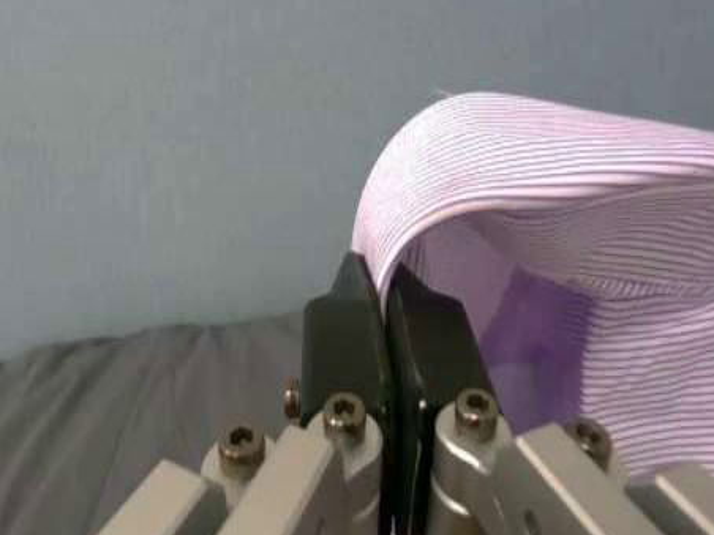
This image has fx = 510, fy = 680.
the point at [529, 518] depth (cm): 7.9
d(the point at [316, 393], the point at [555, 259]) (cm): 8.2
the point at [300, 40] camera range (cm): 46.9
